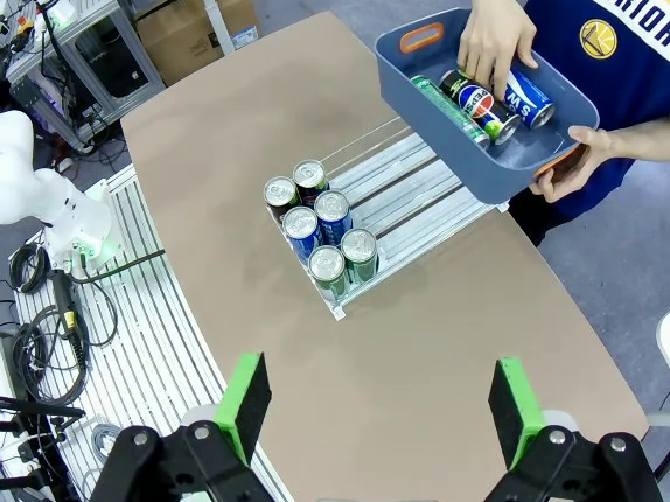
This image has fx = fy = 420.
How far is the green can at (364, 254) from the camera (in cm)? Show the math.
Real span ≈ 4.6 cm
Edges: (344, 258), (376, 252)
Apparent span = sqrt((376 - 344)^2 + (258 - 252)^2) = 33 px
Depth = focal length * real span / apparent span = 420 * 4.6 / 33 = 58.5 cm
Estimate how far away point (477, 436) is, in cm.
63.1
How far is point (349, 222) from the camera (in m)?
0.657
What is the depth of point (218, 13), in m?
1.665
